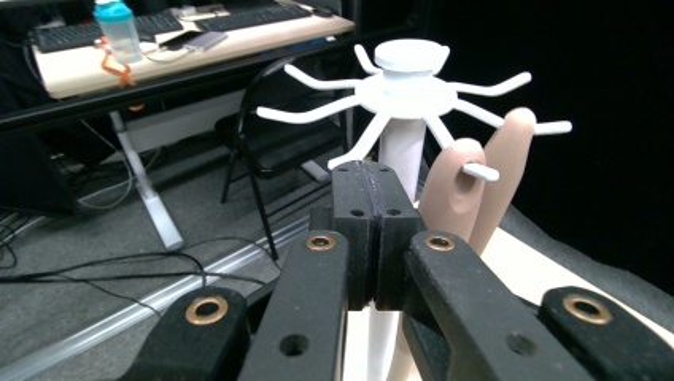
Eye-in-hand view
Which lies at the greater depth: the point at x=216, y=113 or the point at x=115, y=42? The point at x=216, y=113.
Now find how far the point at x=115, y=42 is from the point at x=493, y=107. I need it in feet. About 4.2 feet.
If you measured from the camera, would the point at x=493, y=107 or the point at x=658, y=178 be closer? The point at x=658, y=178.
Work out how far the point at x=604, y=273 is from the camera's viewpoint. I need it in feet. About 4.2 feet.
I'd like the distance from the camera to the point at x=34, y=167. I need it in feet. About 4.1 feet.
